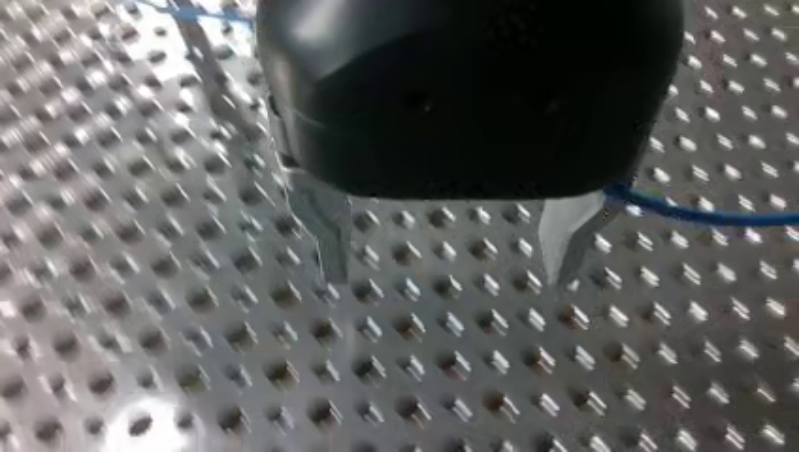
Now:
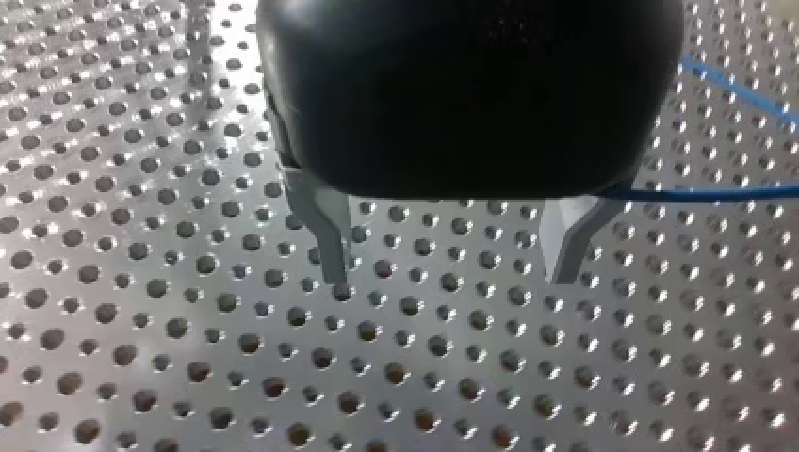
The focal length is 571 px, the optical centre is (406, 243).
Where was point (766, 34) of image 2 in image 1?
out of view
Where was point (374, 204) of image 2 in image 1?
[483, 208]
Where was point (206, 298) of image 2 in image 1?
[342, 375]
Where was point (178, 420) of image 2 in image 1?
out of view
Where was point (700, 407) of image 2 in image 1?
out of view
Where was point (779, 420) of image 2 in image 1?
out of view
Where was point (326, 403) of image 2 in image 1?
out of view
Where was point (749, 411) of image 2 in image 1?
out of view
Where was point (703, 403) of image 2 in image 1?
out of view
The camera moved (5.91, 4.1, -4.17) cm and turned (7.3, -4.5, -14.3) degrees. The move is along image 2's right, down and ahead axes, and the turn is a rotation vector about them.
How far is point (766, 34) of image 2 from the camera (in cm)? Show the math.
In image 1: out of view, so can't triangulate
Depth ≈ 33.0 cm
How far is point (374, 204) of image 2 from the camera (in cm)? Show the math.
In image 1: (483, 208)
Lens distortion: small
Without the rotation = (483, 208) rotated by (-7.3, 4.5, 14.3) degrees = (526, 306)
Shift in x = 526 − 374 = 152 px
Pixels from centre = 526 − 406 = 120 px
Depth = (focal length × move right − pixels from centre × move ahead) ÷ shift = (571 × 5.91 − 120 × (-4.17)) ÷ 152 = (3374.61 − (-500.4)) ÷ 152 = 3875.01 ÷ 152 = 25.5 cm
